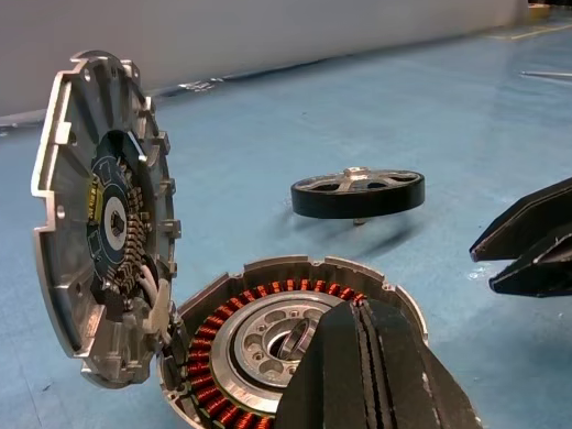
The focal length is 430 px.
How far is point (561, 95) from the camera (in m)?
0.544
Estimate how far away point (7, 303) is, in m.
0.235
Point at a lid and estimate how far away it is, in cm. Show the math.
Position in the image: (106, 267)
Endpoints: (98, 52), (115, 388)
Span in the image = sqrt((115 - 98)^2 + (388 - 52)^2) = 336 px
True span: about 8.8 cm
Depth = focal length * true span / span in the image = 430 * 8.8 / 336 = 11.3 cm
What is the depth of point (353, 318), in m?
0.087
